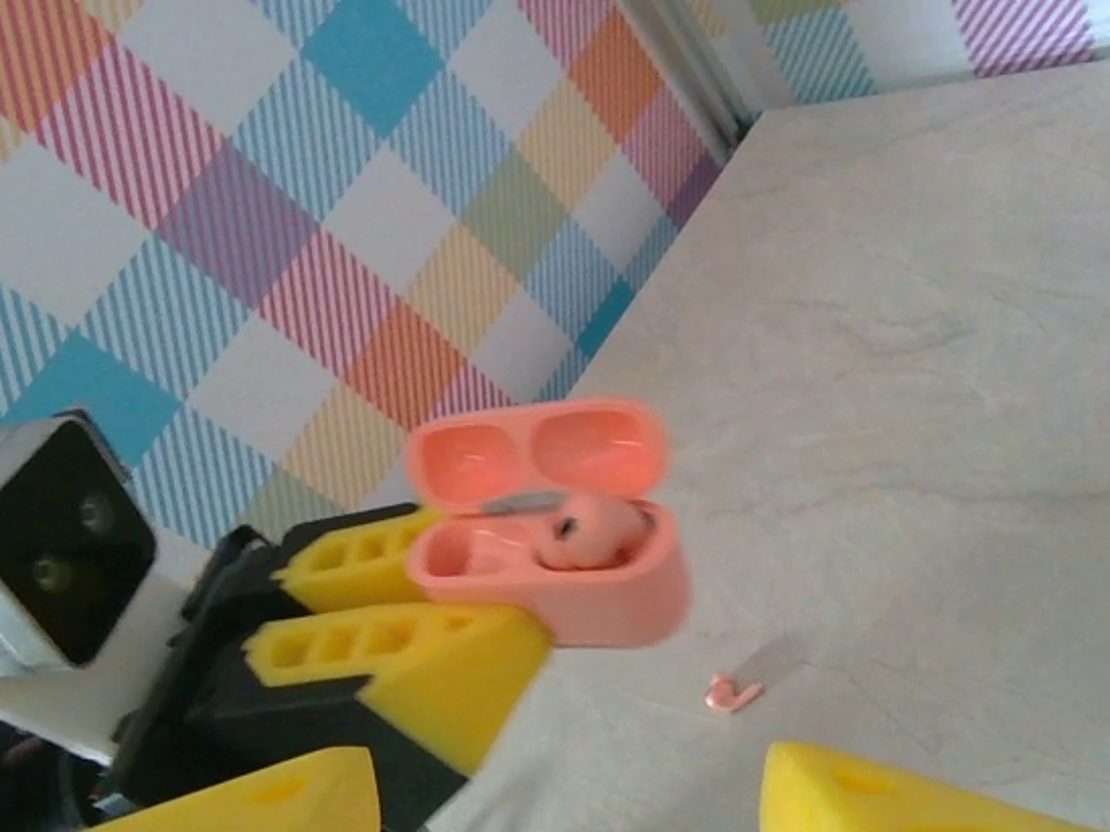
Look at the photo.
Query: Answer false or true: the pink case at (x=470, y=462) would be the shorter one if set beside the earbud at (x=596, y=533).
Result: False.
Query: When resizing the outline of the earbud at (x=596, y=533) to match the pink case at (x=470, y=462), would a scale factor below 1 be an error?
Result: Yes.
